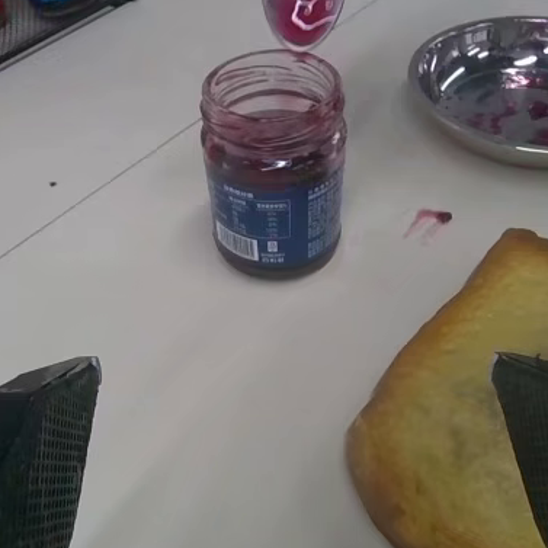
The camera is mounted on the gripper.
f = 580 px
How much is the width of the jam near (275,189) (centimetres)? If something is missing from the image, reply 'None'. Roughly 5.4 cm
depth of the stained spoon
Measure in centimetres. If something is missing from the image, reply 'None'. Roughly 20.9 cm
